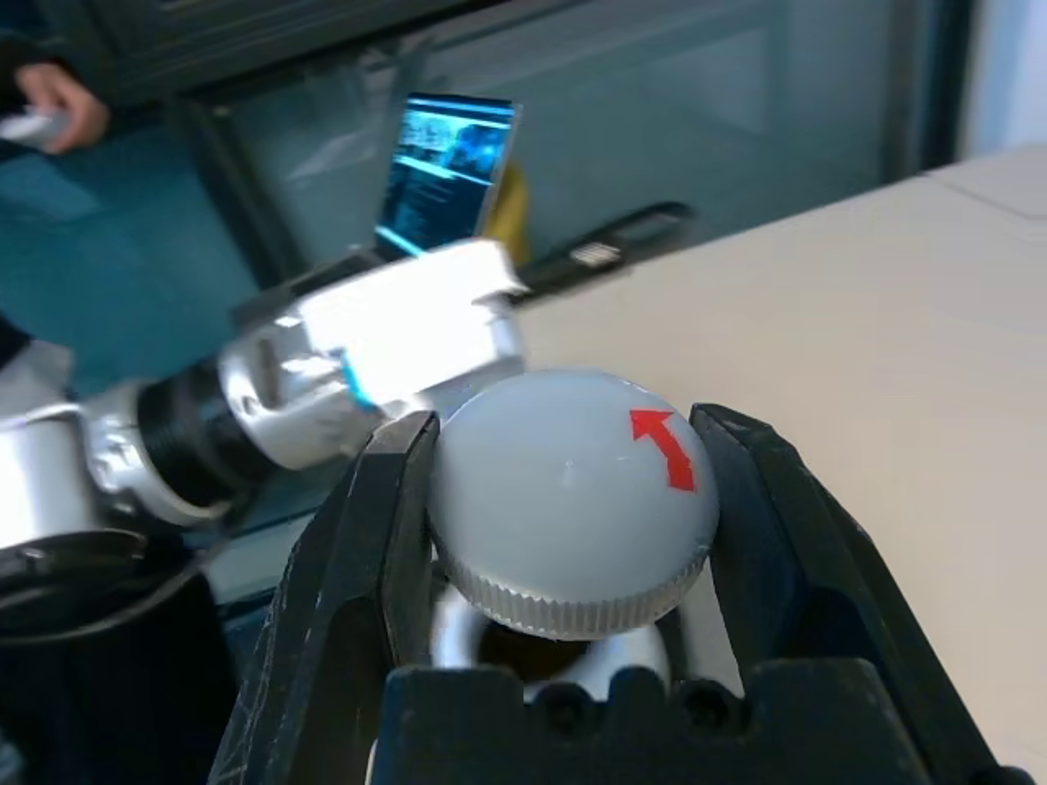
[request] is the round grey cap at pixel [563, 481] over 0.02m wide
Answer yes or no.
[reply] Yes
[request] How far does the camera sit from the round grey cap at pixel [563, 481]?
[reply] 4.2in
